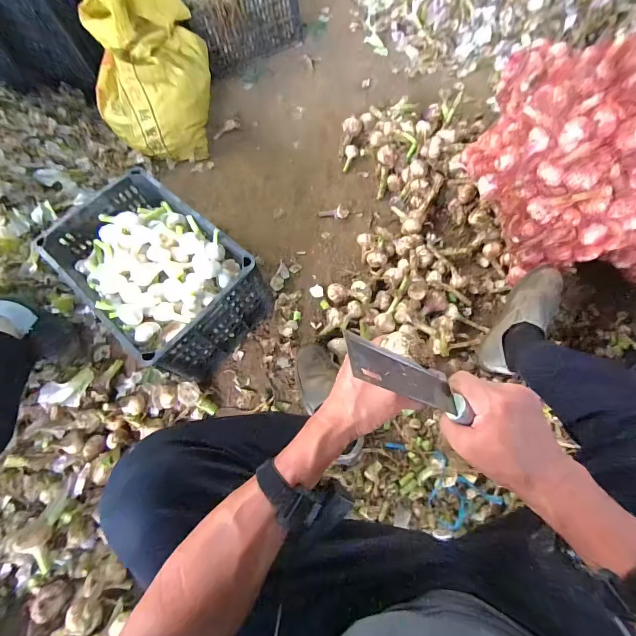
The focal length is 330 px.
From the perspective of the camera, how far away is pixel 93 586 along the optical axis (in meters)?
0.726

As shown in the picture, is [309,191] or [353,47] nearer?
[309,191]

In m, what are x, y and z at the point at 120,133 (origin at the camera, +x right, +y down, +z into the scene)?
(-0.645, -0.612, 1.107)

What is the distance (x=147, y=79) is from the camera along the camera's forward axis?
3.330 ft

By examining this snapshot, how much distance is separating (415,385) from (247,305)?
1.961ft

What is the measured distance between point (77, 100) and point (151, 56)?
0.371m

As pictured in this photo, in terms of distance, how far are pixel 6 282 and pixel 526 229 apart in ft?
4.227

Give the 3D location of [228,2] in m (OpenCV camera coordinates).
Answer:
(-0.319, -1.143, 1.167)

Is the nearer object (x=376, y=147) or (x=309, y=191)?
(x=376, y=147)

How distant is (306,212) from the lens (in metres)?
1.045

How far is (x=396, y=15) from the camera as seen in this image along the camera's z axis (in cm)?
131.8

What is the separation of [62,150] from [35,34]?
39.9cm

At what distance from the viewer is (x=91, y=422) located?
2.735 feet

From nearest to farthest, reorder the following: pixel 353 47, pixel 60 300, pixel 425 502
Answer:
1. pixel 425 502
2. pixel 60 300
3. pixel 353 47

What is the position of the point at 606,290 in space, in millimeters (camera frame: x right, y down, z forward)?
(780, -75, 848)

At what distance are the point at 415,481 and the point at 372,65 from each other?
1467mm

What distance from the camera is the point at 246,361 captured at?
0.889 metres

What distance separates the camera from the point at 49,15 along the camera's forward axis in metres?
1.042

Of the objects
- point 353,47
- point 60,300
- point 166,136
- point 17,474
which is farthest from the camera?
point 353,47

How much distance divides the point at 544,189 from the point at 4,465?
4.437 feet

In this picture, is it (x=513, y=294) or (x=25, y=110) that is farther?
(x=25, y=110)

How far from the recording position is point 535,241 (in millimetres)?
718

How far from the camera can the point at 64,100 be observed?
3.937 feet
